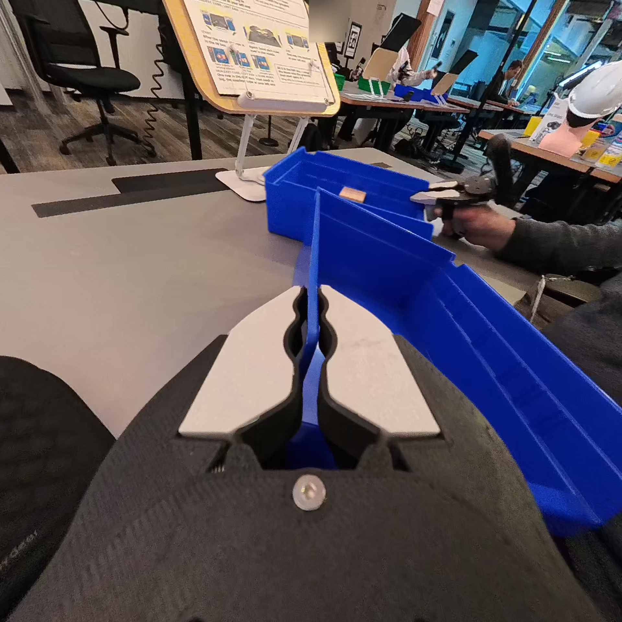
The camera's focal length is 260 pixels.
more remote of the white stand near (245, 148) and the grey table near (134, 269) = the white stand
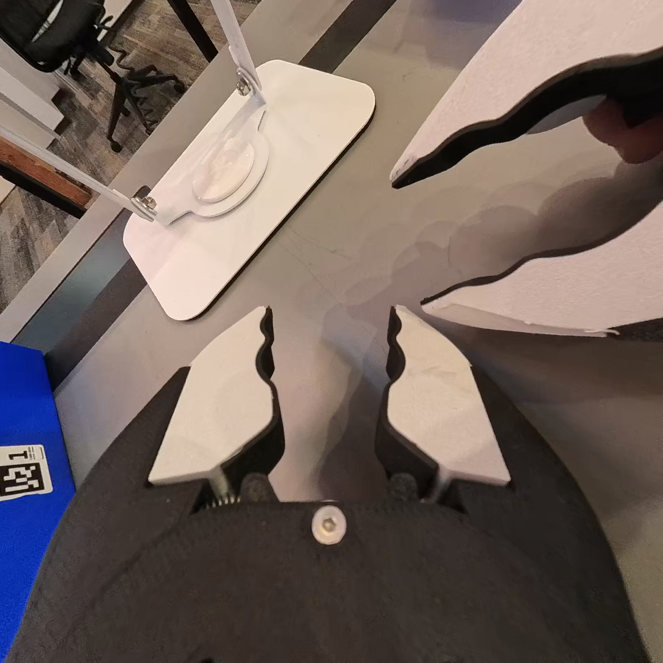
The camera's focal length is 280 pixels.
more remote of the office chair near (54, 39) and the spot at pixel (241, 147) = the office chair near (54, 39)
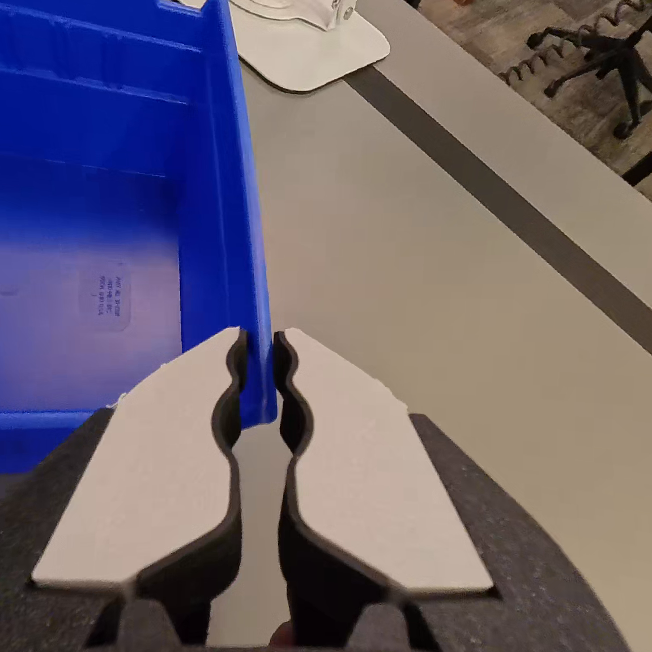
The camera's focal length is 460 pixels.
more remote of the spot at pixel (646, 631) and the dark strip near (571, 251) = the dark strip near (571, 251)
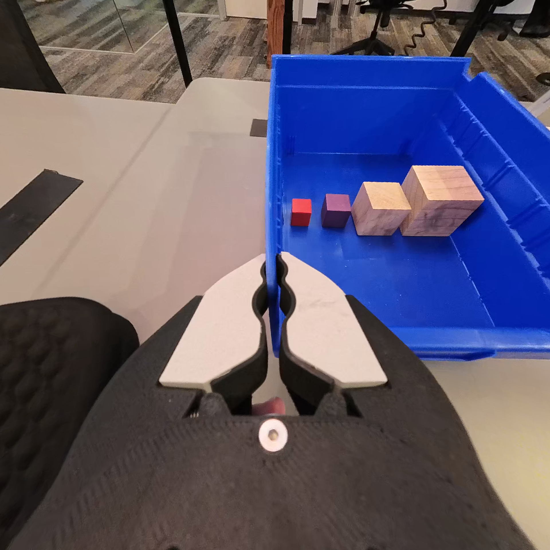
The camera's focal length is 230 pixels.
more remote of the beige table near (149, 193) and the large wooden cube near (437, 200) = the beige table
